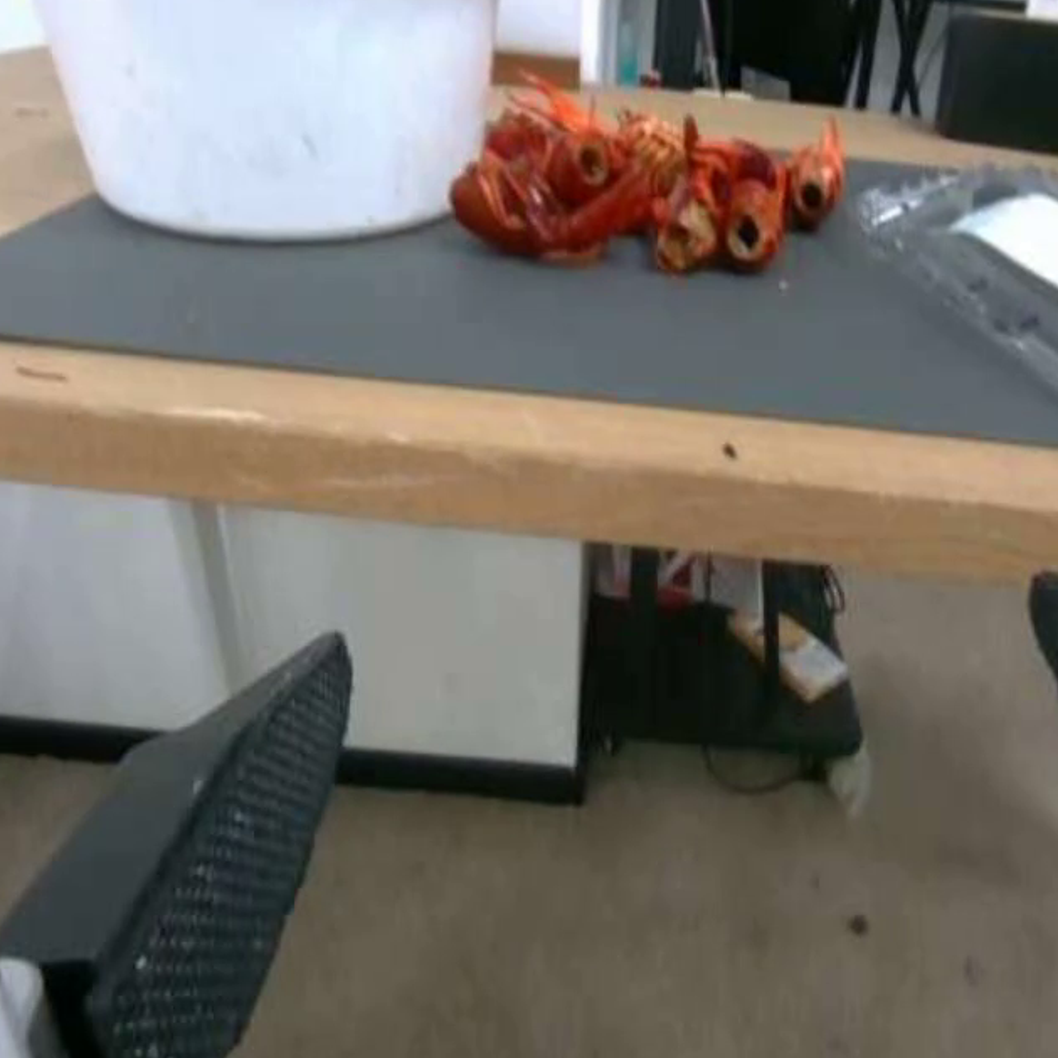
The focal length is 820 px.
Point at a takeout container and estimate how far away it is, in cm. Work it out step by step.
Location: (261, 91)
Endpoints: (66, 93), (486, 93)
Size in the image = 486 - 66 = 420 px
True size ≈ 17.7 cm
Distance = focal length * true size / size in the image = 820 * 17.7 / 420 = 34.6 cm
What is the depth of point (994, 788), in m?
1.27
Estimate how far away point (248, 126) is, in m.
0.32
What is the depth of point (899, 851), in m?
1.17
